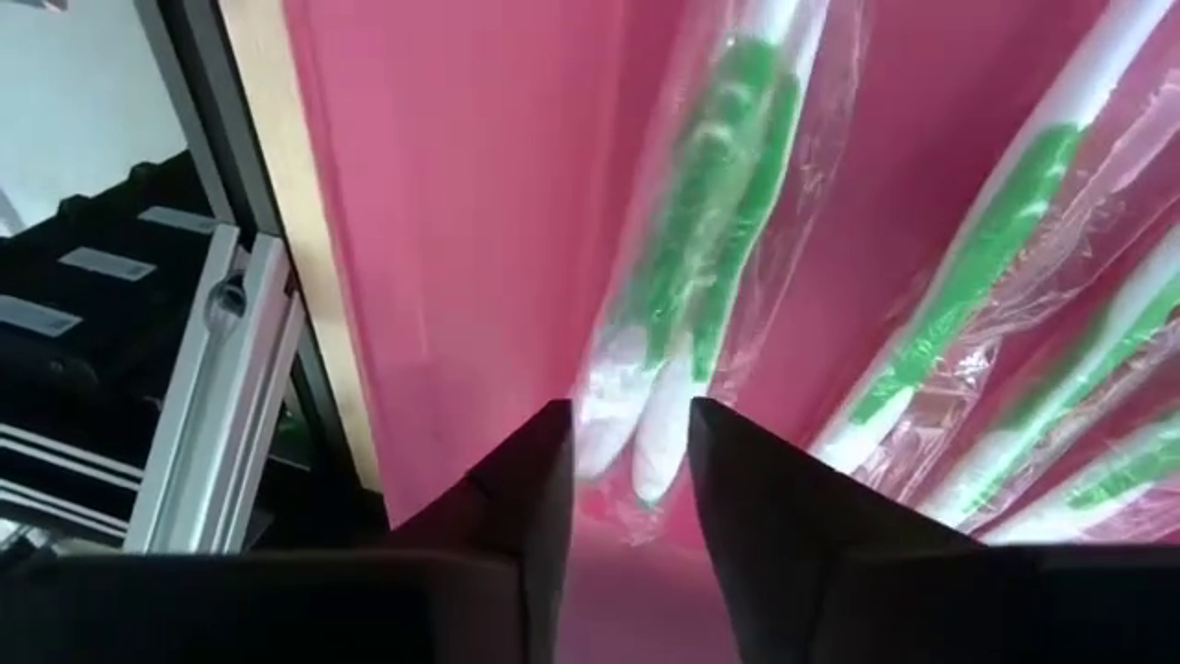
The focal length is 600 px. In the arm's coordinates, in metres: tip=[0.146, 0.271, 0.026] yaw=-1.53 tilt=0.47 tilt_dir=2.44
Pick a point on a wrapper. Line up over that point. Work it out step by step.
Wrapper: pixel (714, 237)
Going straight down, the gripper lands at: (669, 358)
Error right in the picture ≈ 0.005 m
Error up in the picture ≈ 0.029 m
Picture right, in the arm's axes = (cos(yaw), sin(yaw)) = (cos(-1.53), sin(-1.53)) = (0.041, -0.999)
Picture up, in the arm's axes = (-sin(yaw), cos(yaw)) = (0.999, 0.041)
Move = error right × picture right + error up × picture up = 0.005 × (0.041, -0.999) + 0.029 × (0.999, 0.041) = (0.029, -0.004) m
New position = tip + move = (0.146, 0.271) + (0.029, -0.004) = (0.175, 0.267) m
Distance to move = √(0.029² + (-0.004)²) = 0.029 m
Lined up before the move (within 0.02 m)? 0.029 ≥ 0.02, so no
